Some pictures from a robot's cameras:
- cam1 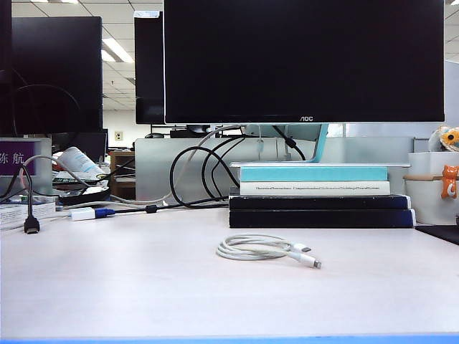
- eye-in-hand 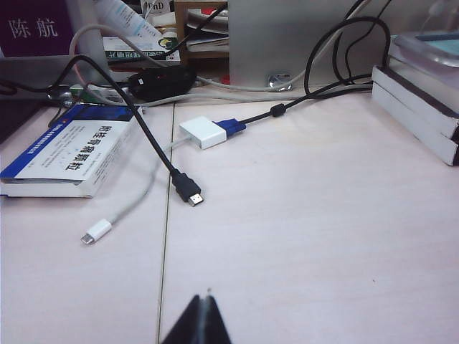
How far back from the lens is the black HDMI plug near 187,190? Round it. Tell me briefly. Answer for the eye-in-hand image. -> Roughly 33 cm.
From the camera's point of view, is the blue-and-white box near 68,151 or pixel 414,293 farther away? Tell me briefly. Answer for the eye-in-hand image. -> I'd go with the blue-and-white box near 68,151.
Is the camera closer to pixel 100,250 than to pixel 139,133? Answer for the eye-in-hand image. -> yes
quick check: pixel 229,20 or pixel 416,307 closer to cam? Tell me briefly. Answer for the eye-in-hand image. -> I'd say pixel 416,307.
